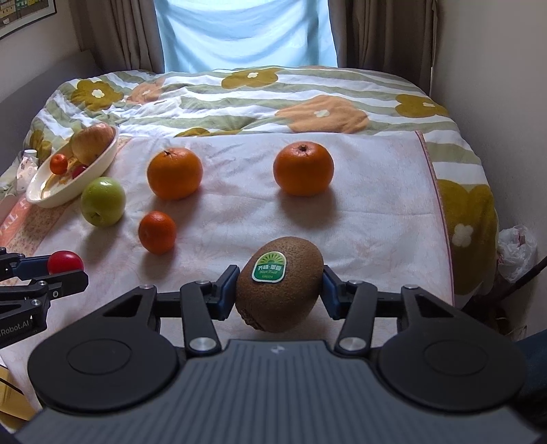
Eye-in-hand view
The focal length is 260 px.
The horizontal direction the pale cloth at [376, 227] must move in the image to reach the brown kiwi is left.
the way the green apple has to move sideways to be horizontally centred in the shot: right.
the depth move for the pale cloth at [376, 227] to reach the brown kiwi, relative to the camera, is closer
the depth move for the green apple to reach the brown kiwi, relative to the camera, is closer
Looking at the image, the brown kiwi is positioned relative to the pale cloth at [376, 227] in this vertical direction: down.
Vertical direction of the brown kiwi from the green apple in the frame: down
